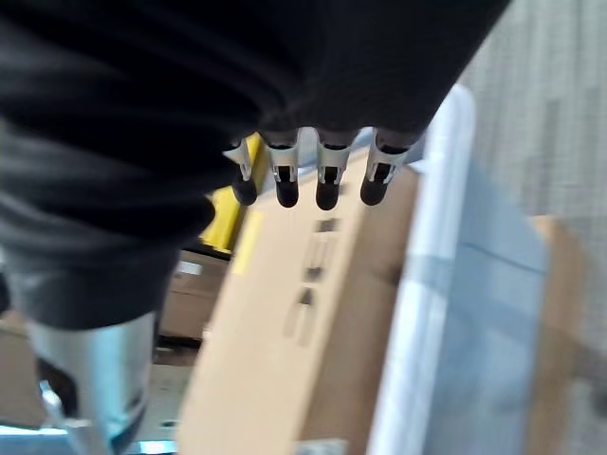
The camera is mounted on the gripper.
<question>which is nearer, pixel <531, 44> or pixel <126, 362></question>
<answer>pixel <126, 362></answer>
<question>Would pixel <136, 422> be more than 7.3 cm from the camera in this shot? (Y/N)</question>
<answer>Y</answer>
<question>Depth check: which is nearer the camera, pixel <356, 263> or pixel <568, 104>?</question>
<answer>pixel <356, 263></answer>
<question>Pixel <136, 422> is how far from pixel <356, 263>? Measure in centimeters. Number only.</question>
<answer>20.9</answer>
